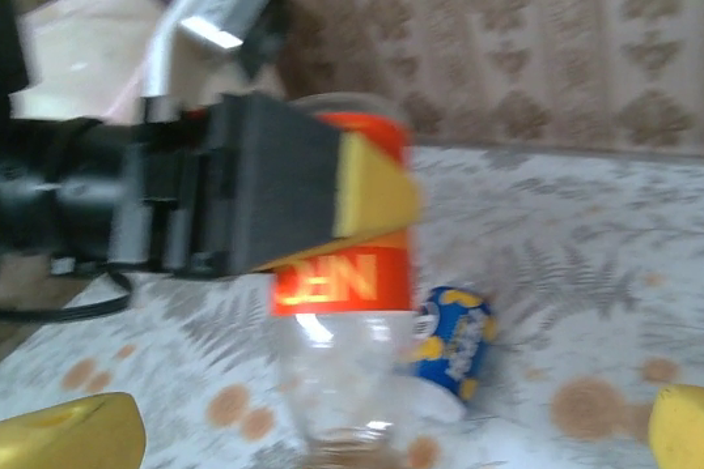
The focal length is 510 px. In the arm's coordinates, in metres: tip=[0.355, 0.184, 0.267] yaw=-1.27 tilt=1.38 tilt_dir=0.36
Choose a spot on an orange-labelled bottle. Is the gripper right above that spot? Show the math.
Orange-labelled bottle: pixel (340, 324)
Going straight down, the gripper lands: below the image
Offset right in the image ≈ -0.035 m
Offset up in the image ≈ 0.072 m
Image right, in the arm's axes = (cos(yaw), sin(yaw)) = (cos(-1.27), sin(-1.27)) = (0.296, -0.955)
Image up, in the arm's axes = (-sin(yaw), cos(yaw)) = (0.955, 0.296)
Move = offset right × image right + offset up × image up = -0.035 × (0.296, -0.955) + 0.072 × (0.955, 0.296) = (0.058, 0.055) m
Goal = tip + move = (0.355, 0.184) + (0.058, 0.055) = (0.413, 0.239) m
Length of the move = √(0.058² + 0.055²) = 0.080 m
Lined up (within 0.02 m)? 0.080 ≥ 0.02, so no
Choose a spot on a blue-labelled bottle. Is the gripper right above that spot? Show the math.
Blue-labelled bottle: pixel (456, 335)
Going straight down, the gripper lands: below the image
Offset right in the image ≈ -0.018 m
Offset up in the image ≈ 0.177 m
Image right, in the arm's axes = (cos(yaw), sin(yaw)) = (cos(-1.27), sin(-1.27)) = (0.296, -0.955)
Image up, in the arm's axes = (-sin(yaw), cos(yaw)) = (0.955, 0.296)
Move = offset right × image right + offset up × image up = -0.018 × (0.296, -0.955) + 0.177 × (0.955, 0.296) = (0.164, 0.070) m
Goal = tip + move = (0.355, 0.184) + (0.164, 0.070) = (0.519, 0.254) m
Length of the move = √(0.164² + 0.070²) = 0.178 m
Lined up (within 0.02 m)? 0.178 ≥ 0.02, so no
